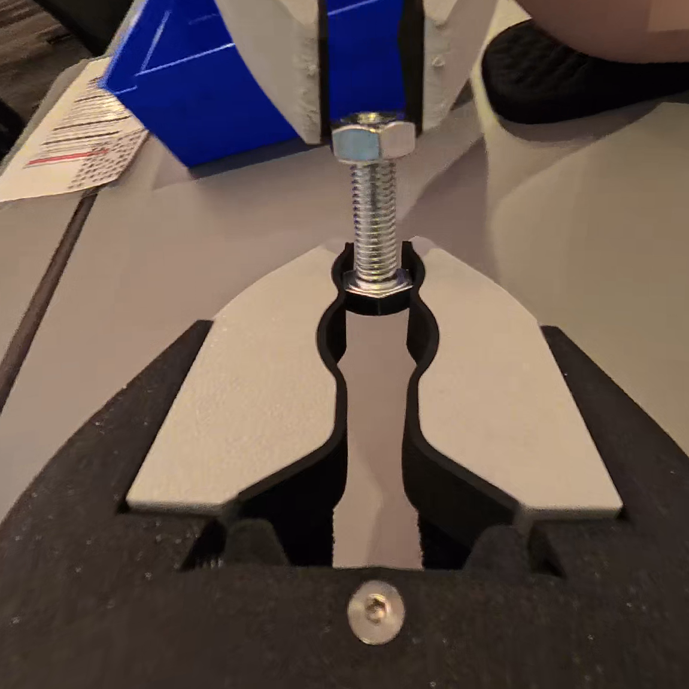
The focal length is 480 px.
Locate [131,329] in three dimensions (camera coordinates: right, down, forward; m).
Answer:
(-0.158, -0.015, 0.381)

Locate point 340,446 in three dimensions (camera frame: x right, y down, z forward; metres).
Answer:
(0.000, 0.014, 0.076)

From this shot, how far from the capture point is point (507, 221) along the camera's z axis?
0.309 meters

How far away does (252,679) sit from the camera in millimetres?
51

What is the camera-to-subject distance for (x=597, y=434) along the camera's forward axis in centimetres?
7.3

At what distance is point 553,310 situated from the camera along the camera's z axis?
0.271m

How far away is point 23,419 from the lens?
37.3cm

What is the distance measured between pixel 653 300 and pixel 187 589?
277 mm

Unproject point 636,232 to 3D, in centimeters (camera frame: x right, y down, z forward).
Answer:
(17.9, -6.9, 27.3)

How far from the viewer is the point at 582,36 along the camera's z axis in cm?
26.2

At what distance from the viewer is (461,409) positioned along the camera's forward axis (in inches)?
3.08

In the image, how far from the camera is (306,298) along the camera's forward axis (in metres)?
0.102

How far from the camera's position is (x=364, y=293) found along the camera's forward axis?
112 mm
